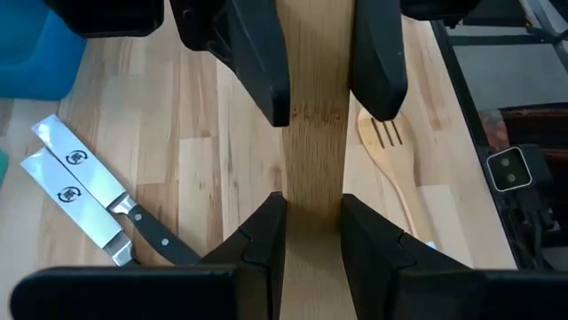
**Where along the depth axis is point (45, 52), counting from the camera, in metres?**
0.279 metres, roughly.

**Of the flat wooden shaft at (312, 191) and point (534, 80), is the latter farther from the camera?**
Yep

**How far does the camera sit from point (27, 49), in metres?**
Depth: 0.340 metres.

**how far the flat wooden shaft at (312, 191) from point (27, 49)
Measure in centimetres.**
Looks like 42.6 centimetres.

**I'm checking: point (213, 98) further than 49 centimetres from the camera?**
Nope

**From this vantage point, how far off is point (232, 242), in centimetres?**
About 6.9 centimetres.

